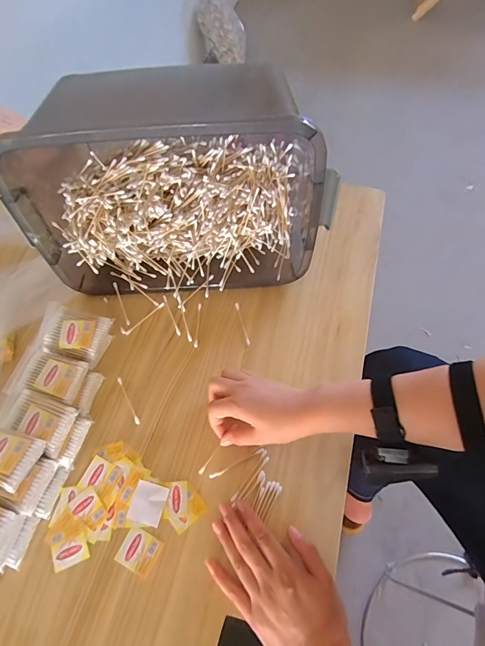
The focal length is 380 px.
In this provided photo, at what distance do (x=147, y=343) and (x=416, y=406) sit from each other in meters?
0.356

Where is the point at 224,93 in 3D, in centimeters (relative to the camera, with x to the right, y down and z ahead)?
(-2.5, -30.9, 51.0)

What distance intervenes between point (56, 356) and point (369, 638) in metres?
0.840

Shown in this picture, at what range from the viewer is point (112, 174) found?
1.723 ft

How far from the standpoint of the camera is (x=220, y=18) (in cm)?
171.0

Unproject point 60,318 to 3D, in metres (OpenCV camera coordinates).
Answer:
(-0.242, -0.006, 0.502)

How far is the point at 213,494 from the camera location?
45.0 cm

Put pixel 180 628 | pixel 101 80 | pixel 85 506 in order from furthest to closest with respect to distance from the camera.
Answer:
pixel 101 80
pixel 85 506
pixel 180 628

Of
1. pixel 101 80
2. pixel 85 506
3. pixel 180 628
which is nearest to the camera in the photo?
pixel 180 628

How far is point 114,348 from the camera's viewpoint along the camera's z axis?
538mm

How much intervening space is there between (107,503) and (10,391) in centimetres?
18.4

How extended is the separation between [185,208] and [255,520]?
1.439 ft

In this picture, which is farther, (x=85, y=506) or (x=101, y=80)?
(x=101, y=80)

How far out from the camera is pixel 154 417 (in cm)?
49.4

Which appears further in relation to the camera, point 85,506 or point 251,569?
point 85,506

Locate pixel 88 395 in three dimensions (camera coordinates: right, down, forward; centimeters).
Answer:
(-19.5, 9.1, 47.9)

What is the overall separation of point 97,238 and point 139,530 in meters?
0.380

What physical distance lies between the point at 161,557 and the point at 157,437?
0.131m

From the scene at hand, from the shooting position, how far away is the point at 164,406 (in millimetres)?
499

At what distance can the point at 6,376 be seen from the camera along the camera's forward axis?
51.6 centimetres

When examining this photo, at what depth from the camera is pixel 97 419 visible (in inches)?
19.37

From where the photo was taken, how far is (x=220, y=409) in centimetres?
44.8

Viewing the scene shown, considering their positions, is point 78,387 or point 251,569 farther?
point 78,387
